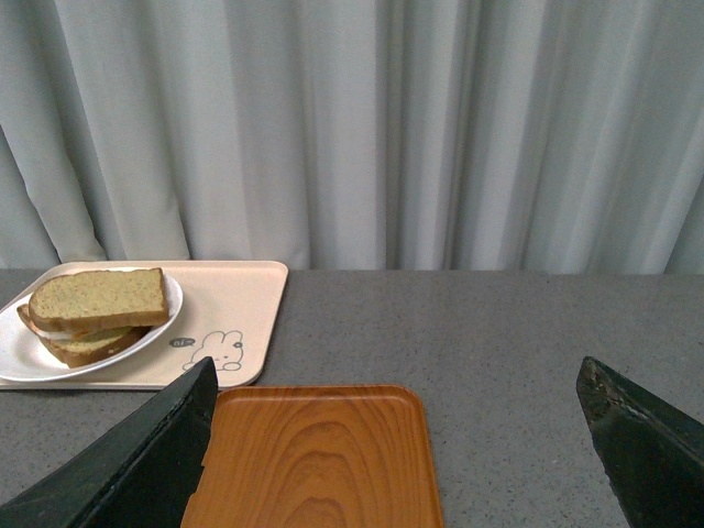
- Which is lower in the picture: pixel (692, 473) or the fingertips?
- Pixel (692, 473).
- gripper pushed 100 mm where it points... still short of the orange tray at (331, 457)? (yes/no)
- Yes.
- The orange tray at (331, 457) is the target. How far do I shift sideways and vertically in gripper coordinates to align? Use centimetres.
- Left 2.8 cm, then down 28.2 cm.
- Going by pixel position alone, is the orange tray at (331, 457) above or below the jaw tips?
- Below.
